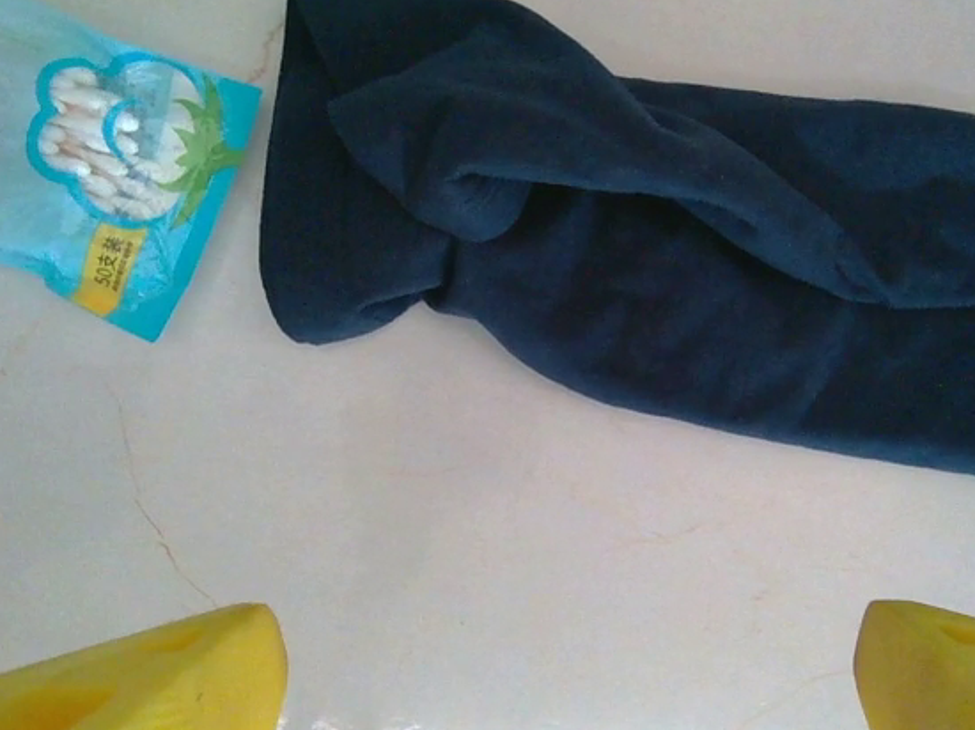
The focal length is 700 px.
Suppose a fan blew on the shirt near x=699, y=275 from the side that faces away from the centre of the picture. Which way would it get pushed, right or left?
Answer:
left
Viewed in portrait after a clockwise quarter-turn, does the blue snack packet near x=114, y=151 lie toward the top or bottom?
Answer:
top
